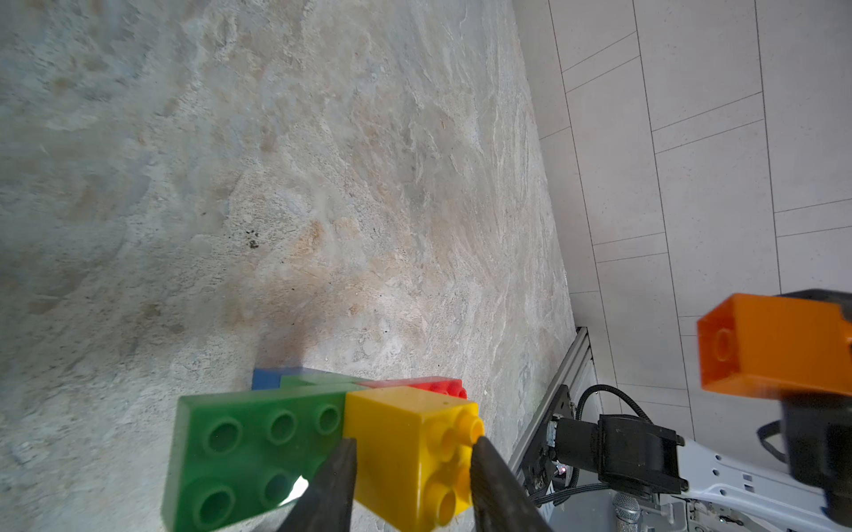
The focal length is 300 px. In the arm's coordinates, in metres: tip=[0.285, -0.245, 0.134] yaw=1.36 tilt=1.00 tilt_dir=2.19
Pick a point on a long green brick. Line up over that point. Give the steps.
Long green brick: at (249, 443)
Where the gripper would land: (413, 447)
Gap right in the image ≈ -0.041 m
Gap up in the image ≈ 0.006 m
Image right, in the arm's axes = (cos(yaw), sin(yaw)) = (cos(1.36), sin(1.36)) = (0.209, 0.978)
Image up, in the arm's axes = (-sin(yaw), cos(yaw)) = (-0.978, 0.209)
Move = gap right · image right + gap up · image up = -0.041 · (0.209, 0.978) + 0.006 · (-0.978, 0.209) = (-0.014, -0.039) m
Goal = tip + move = (0.285, -0.245) + (-0.014, -0.039) = (0.271, -0.284) m
Length of the move = √((-0.014)² + (-0.039)²) = 0.041 m
Lined up before moving (within 0.02 m)? 0.041 ≥ 0.02, so no
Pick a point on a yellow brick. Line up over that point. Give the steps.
Yellow brick: at (406, 432)
Where the gripper would land: (413, 447)
Gap right in the image ≈ -0.011 m
Gap up in the image ≈ 0.007 m
Image right, in the arm's axes = (cos(yaw), sin(yaw)) = (cos(1.36), sin(1.36)) = (0.209, 0.978)
Image up, in the arm's axes = (-sin(yaw), cos(yaw)) = (-0.978, 0.209)
Move = gap right · image right + gap up · image up = -0.011 · (0.209, 0.978) + 0.007 · (-0.978, 0.209) = (-0.009, -0.009) m
Goal = tip + move = (0.285, -0.245) + (-0.009, -0.009) = (0.276, -0.254) m
Length of the move = √((-0.009)² + (-0.009)²) = 0.013 m
Lined up before moving (within 0.02 m)? 0.013 < 0.02, so yes
